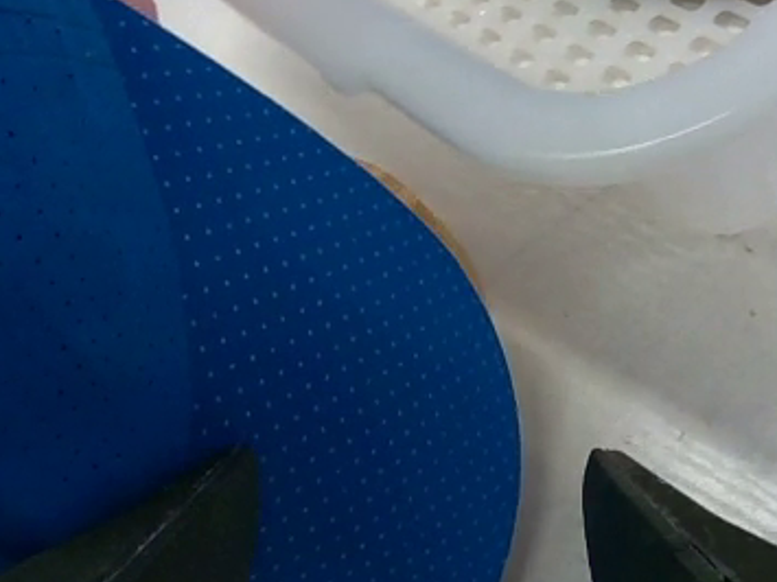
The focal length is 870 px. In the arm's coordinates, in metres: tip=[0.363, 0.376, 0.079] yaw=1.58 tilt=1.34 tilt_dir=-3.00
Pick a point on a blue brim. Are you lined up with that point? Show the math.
Blue brim: at (360, 480)
Where the gripper would land if it went straight down: (460, 485)
Error right in the picture ≈ -0.012 m
Error up in the picture ≈ -0.001 m
Picture right, in the arm's axes = (cos(yaw), sin(yaw)) = (cos(1.58), sin(1.58)) = (-0.009, 1.000)
Picture up, in the arm's axes = (-sin(yaw), cos(yaw)) = (-1.000, -0.009)
Move = error right * picture right + error up * picture up = -0.012 * (-0.009, 1.000) + (-0.001) * (-1.000, -0.009) = (0.001, -0.012) m
Goal = tip + move = (0.363, 0.376) + (0.001, -0.012) = (0.364, 0.364) m
Length of the move = sqrt(0.001^2 + (-0.012)^2) = 0.012 m
Lined up (within 0.02 m)? 0.012 < 0.02, so yes
